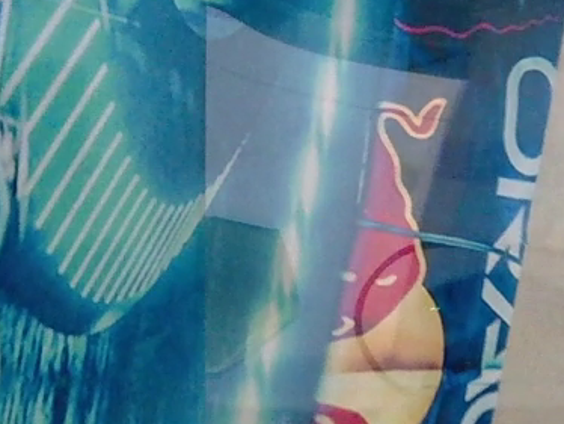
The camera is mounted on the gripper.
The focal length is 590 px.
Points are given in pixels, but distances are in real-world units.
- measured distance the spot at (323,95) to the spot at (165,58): 34mm
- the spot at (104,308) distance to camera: 111mm
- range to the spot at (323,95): 124mm
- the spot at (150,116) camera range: 110mm
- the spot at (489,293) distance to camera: 152mm
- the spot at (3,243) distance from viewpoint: 102mm
